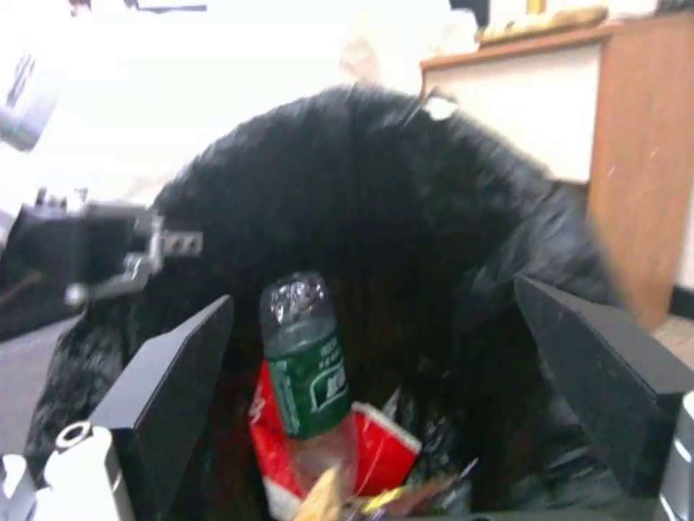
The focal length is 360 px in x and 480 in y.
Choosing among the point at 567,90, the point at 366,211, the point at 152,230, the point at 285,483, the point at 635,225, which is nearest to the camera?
the point at 152,230

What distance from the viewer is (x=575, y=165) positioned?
0.532m

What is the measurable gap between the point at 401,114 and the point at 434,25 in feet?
2.557

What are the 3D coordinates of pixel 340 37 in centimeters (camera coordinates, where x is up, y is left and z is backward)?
(28.7, 1.1, -61.8)

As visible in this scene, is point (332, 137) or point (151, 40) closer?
point (332, 137)

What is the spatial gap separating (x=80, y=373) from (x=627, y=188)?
741mm

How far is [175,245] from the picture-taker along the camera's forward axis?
0.241 metres

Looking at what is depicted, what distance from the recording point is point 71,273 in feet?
0.605

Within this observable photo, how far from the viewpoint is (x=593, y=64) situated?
1.594 ft

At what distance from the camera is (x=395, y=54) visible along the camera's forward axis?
873 millimetres

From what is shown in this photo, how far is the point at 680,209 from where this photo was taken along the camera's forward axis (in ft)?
2.244

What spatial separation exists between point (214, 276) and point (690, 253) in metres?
0.887

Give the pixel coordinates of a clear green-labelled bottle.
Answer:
(303, 355)

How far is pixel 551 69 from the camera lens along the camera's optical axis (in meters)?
0.530

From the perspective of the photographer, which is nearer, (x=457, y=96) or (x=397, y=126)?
(x=397, y=126)

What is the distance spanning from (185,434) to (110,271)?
0.480ft

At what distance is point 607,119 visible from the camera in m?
0.522

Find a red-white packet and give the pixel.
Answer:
(379, 448)

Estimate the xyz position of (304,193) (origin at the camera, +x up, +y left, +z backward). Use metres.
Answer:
(0.035, 0.031, -0.262)
